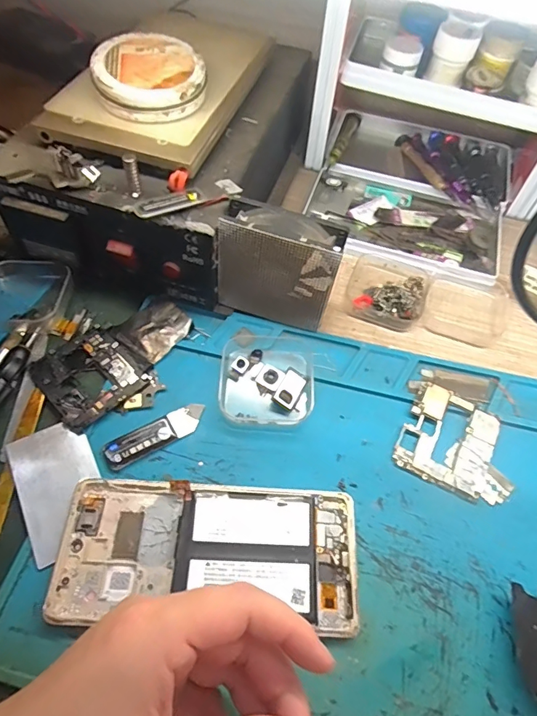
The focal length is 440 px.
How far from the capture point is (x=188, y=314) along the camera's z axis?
33.4 cm

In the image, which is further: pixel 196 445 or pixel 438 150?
pixel 438 150

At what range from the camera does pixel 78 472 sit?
27.1 cm

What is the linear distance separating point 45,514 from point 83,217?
0.187m

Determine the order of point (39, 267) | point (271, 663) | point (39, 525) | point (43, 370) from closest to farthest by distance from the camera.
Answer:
point (271, 663) → point (39, 525) → point (43, 370) → point (39, 267)

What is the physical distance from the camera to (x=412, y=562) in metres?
0.258

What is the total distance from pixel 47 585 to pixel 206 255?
211 millimetres

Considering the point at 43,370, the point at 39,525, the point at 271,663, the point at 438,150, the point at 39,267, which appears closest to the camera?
the point at 271,663

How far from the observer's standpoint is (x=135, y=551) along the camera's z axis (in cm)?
24.8

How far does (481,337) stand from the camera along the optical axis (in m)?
0.355

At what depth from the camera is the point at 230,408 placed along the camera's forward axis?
300mm

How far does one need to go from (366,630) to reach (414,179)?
0.399 meters

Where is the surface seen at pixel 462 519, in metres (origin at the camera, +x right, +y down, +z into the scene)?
(0.120, 0.099, 0.273)

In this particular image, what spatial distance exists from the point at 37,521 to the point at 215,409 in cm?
12.2

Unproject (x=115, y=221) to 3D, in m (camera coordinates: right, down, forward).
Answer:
(-0.101, -0.090, 0.293)

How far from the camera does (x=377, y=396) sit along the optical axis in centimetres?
31.2

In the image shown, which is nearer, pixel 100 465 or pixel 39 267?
pixel 100 465

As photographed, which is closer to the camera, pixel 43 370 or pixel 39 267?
pixel 43 370

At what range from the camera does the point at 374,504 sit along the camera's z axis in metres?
0.274

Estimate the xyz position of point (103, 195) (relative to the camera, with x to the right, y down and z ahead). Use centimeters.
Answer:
(-10.5, -10.4, 28.2)

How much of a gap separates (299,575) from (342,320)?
0.628 feet

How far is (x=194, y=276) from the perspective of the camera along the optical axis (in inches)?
12.35

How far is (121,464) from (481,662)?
22.8 centimetres
